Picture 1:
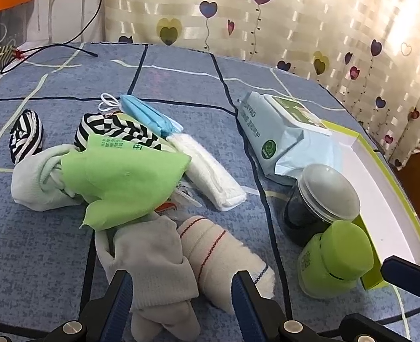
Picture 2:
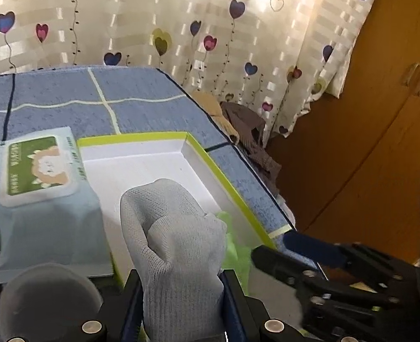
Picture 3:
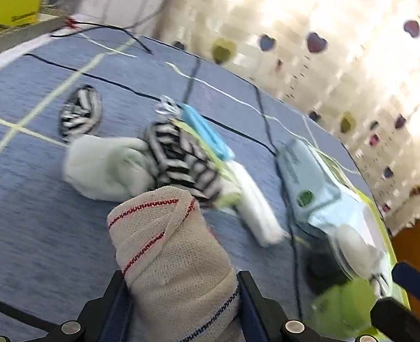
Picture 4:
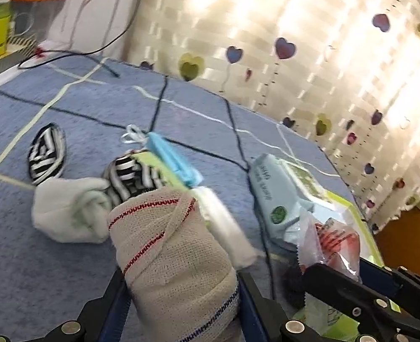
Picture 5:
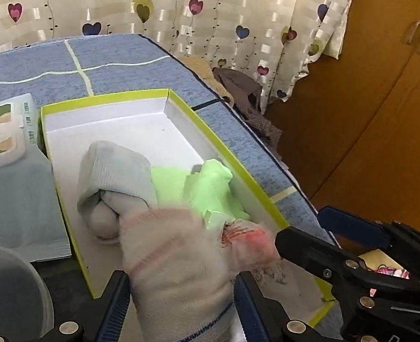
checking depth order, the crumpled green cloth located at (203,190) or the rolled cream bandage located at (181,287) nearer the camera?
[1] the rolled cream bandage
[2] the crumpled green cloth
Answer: [1]
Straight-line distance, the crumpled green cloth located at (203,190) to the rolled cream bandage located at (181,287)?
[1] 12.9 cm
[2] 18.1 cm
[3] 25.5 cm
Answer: [1]
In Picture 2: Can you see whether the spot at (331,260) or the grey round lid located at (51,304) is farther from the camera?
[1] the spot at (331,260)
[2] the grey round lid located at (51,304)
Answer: [1]
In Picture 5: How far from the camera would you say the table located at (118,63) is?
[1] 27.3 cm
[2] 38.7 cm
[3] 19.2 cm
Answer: [2]
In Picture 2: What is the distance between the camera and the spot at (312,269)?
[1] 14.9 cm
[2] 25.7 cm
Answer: [1]
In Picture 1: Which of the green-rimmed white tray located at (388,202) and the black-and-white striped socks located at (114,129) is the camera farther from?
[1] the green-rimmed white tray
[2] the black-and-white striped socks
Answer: [1]
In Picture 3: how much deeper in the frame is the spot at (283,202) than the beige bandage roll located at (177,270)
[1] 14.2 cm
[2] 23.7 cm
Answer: [2]
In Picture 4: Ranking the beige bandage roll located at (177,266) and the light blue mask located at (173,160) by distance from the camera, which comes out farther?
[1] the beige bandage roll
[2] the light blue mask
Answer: [2]
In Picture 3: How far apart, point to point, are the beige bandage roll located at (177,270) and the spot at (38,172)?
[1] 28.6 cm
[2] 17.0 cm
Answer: [2]
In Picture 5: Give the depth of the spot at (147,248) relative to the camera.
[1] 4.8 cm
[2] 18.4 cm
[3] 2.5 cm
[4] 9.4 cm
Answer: [4]
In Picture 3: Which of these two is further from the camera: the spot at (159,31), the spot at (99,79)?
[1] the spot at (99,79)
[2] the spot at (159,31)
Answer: [2]
